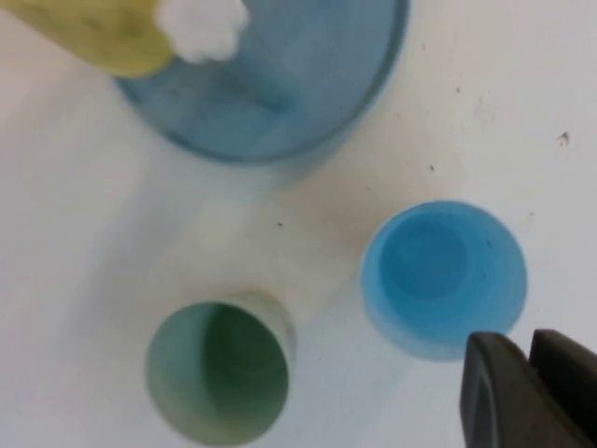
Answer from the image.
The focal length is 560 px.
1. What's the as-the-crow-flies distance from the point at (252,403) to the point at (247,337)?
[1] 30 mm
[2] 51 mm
2
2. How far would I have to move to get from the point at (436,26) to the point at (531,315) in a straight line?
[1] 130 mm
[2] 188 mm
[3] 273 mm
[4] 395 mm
2
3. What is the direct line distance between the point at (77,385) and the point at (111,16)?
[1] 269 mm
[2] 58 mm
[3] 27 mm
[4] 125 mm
1
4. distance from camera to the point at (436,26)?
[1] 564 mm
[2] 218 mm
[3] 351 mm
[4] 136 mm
3
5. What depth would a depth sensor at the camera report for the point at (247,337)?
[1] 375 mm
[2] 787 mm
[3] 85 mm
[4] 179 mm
1
